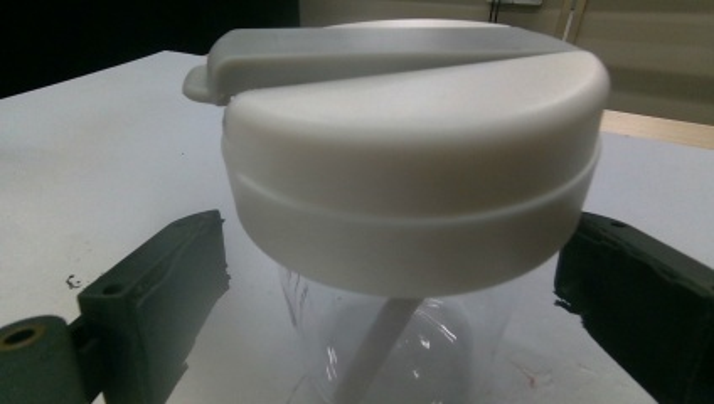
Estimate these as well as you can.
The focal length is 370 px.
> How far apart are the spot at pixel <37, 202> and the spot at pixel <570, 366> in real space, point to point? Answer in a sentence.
The direct distance between the spot at pixel <37, 202> and the spot at pixel <570, 366> works out to 31.8 centimeters.
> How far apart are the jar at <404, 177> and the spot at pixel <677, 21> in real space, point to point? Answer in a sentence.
The direct distance between the jar at <404, 177> and the spot at pixel <677, 21> works out to 145.9 centimeters.
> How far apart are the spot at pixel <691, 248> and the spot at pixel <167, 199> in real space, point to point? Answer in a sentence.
The direct distance between the spot at pixel <691, 248> and the spot at pixel <167, 199> works out to 29.8 centimeters.
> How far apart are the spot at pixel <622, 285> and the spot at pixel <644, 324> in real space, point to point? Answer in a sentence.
The direct distance between the spot at pixel <622, 285> and the spot at pixel <644, 324> works out to 0.7 centimeters.
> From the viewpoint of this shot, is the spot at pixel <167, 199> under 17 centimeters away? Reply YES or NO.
NO.
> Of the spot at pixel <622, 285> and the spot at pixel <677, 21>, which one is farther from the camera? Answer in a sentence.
For the spot at pixel <677, 21> versus the spot at pixel <622, 285>, the deeper object is the spot at pixel <677, 21>.
